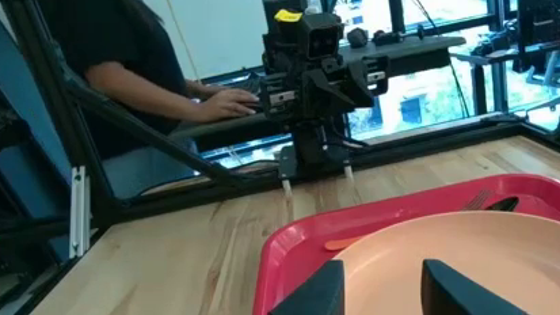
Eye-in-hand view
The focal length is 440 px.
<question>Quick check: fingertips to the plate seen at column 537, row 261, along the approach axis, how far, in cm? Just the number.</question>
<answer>25.5</answer>
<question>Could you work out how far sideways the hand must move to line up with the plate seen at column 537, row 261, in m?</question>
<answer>right 0.160</answer>
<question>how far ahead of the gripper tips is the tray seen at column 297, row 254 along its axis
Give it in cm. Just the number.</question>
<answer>36.4</answer>
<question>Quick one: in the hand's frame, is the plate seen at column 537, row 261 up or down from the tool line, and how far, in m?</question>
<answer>down 0.133</answer>
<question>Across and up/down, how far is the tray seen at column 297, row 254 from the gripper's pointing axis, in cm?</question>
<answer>left 6.7; down 18.3</answer>
